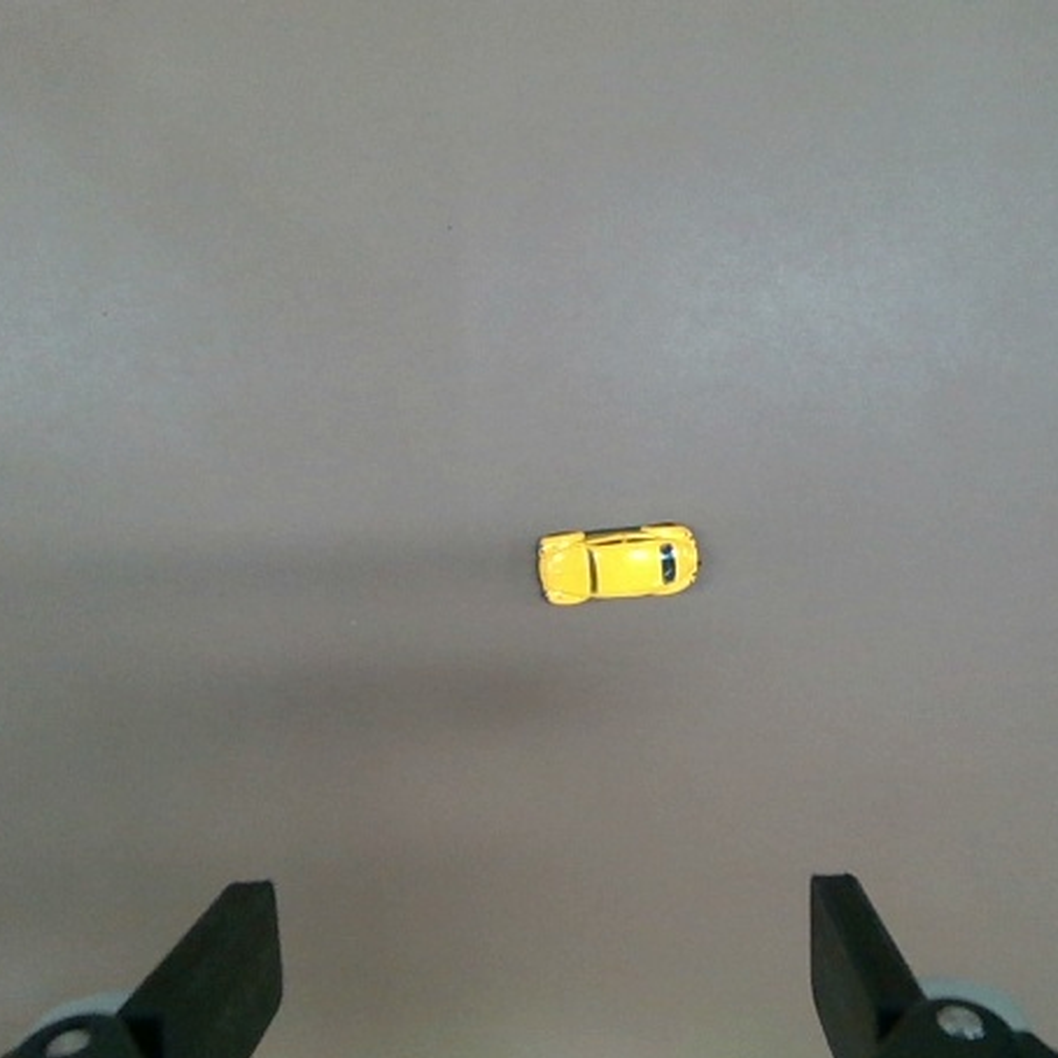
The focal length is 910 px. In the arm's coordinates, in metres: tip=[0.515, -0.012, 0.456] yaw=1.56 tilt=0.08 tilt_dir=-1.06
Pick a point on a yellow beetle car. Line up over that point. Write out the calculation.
Yellow beetle car: at (644, 560)
Going straight down, the gripper lands at: (626, 554)
Gap right in the image ≈ 0.011 m
Gap up in the image ≈ -0.004 m
Image right, in the arm's axes = (cos(yaw), sin(yaw)) = (cos(1.56), sin(1.56)) = (0.011, 1.000)
Image up, in the arm's axes = (-sin(yaw), cos(yaw)) = (-1.000, 0.011)
Move = gap right * image right + gap up * image up = 0.011 * (0.011, 1.000) + (-0.004) * (-1.000, 0.011) = (0.004, 0.011) m
Goal = tip + move = (0.515, -0.012) + (0.004, 0.011) = (0.519, -0.001) m
Distance to move = sqrt(0.004^2 + 0.011^2) = 0.012 m
Already lined up (within 0.02 m)? 0.012 < 0.02, so yes
